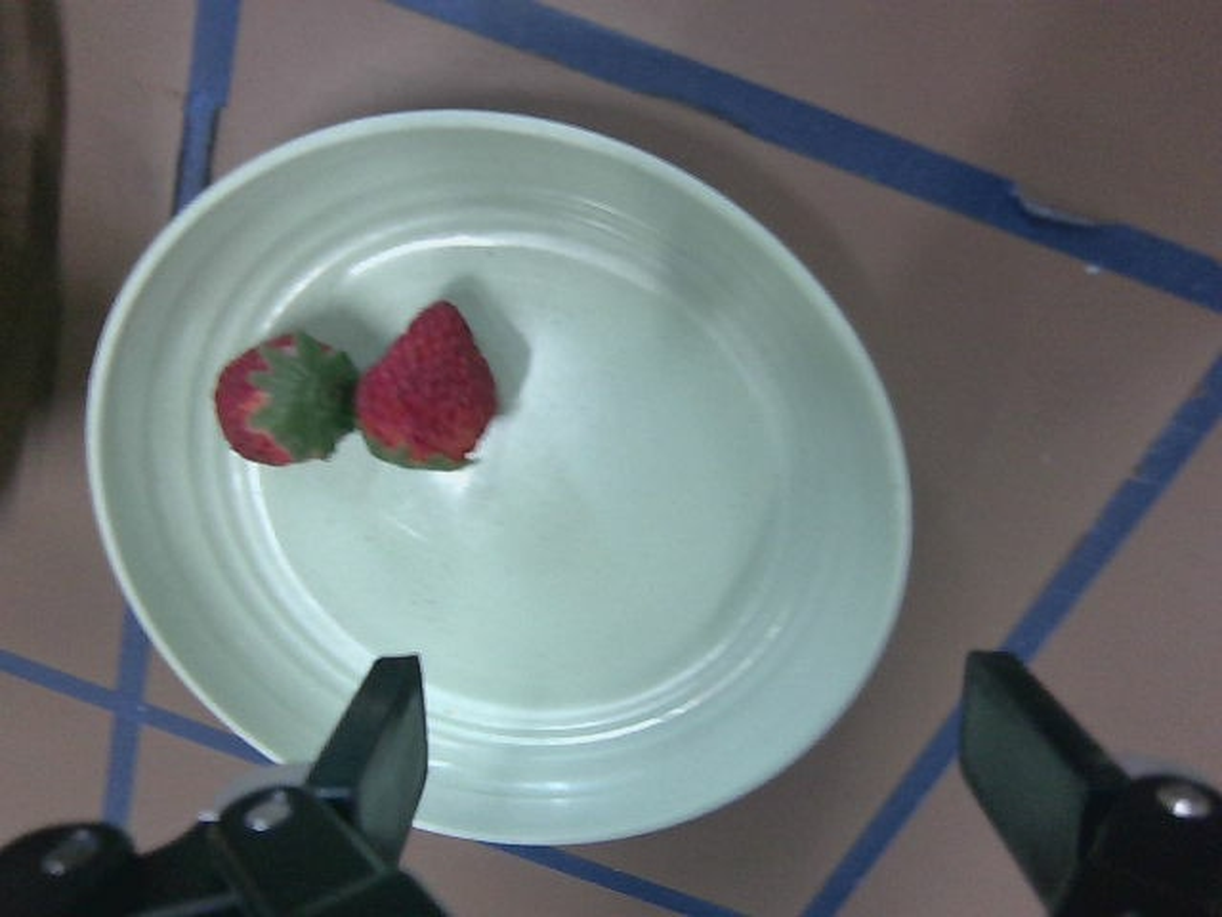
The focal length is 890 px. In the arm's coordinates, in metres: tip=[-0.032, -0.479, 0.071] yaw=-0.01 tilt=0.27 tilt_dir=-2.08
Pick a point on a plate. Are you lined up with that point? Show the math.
Plate: at (642, 600)
Spot straight below the gripper: (712, 493)
Gap right in the picture ≈ -0.019 m
Gap up in the picture ≈ -0.034 m
Picture right, in the arm's axes = (cos(yaw), sin(yaw)) = (cos(-0.01), sin(-0.01)) = (1.000, -0.010)
Picture up, in the arm's axes = (-sin(yaw), cos(yaw)) = (0.010, 1.000)
Move = gap right × picture right + gap up × picture up = -0.019 × (1.000, -0.010) + (-0.034) × (0.010, 1.000) = (-0.019, -0.034) m
Goal = tip + move = (-0.032, -0.479) + (-0.019, -0.034) = (-0.051, -0.513) m
Length of the move = √((-0.019)² + (-0.034)²) = 0.039 m
Lined up (within 0.02 m)? 0.039 ≥ 0.02, so no
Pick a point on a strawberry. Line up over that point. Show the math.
Strawberry: at (426, 400)
Spot straight below the gripper: (712, 493)
Gap right in the picture ≈ -0.061 m
Gap up in the picture ≈ 0.032 m
Picture right, in the arm's axes = (cos(yaw), sin(yaw)) = (cos(-0.01), sin(-0.01)) = (1.000, -0.010)
Picture up, in the arm's axes = (-sin(yaw), cos(yaw)) = (0.010, 1.000)
Move = gap right × picture right + gap up × picture up = -0.061 × (1.000, -0.010) + 0.032 × (0.010, 1.000) = (-0.061, 0.033) m
Goal = tip + move = (-0.032, -0.479) + (-0.061, 0.033) = (-0.093, -0.446) m
Length of the move = √((-0.061)² + 0.033²) = 0.069 m
Already lined up (within 0.02 m)? 0.069 ≥ 0.02, so no
